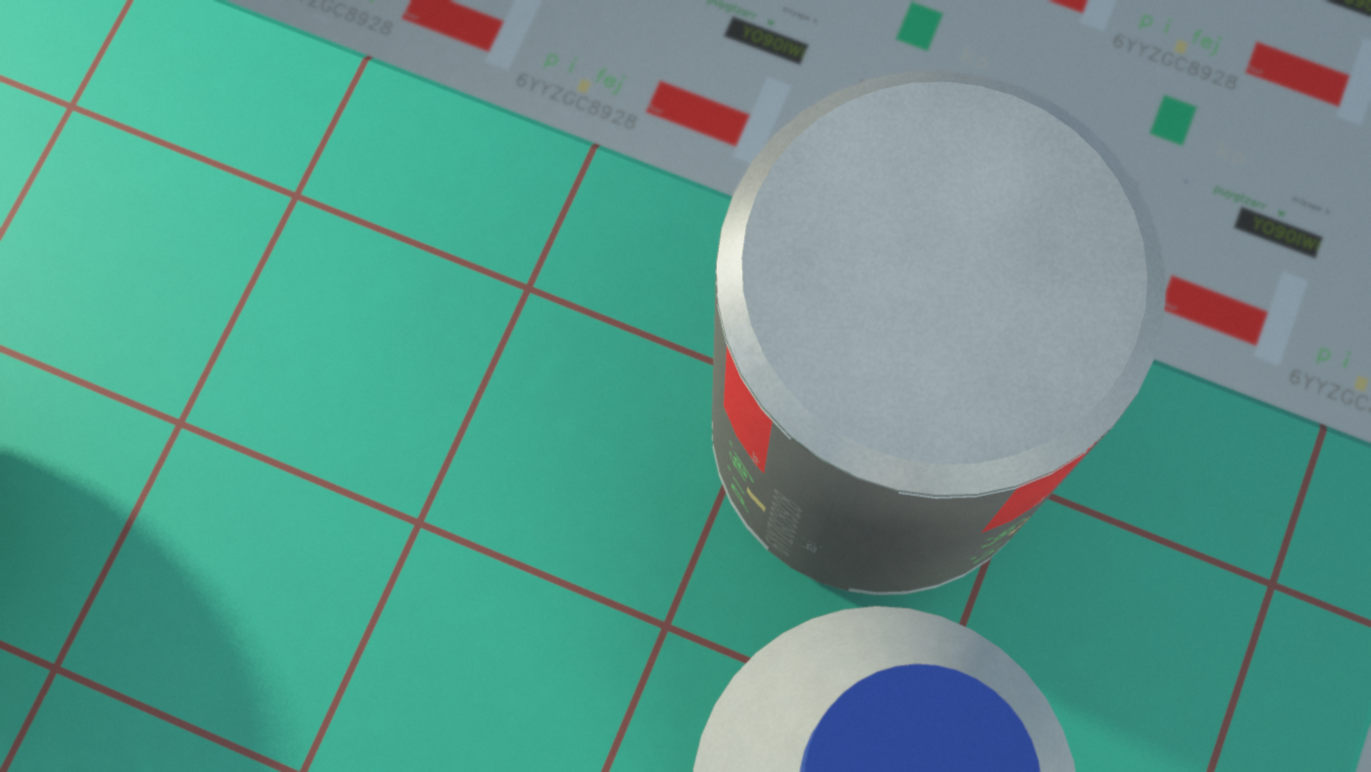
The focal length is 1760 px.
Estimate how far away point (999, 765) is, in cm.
22.3
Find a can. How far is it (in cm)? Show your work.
Pixel: (923, 324)
Endpoints: (745, 172), (1072, 470)
Size in the image = √((1072 − 745)² + (470 − 172)²) = 442 px
Actual size ≈ 7.3 cm
Depth = focal length × actual size / size in the image = 1760 × 7.3 / 442 = 29.1 cm
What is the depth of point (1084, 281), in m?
0.29
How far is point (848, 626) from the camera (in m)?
0.27
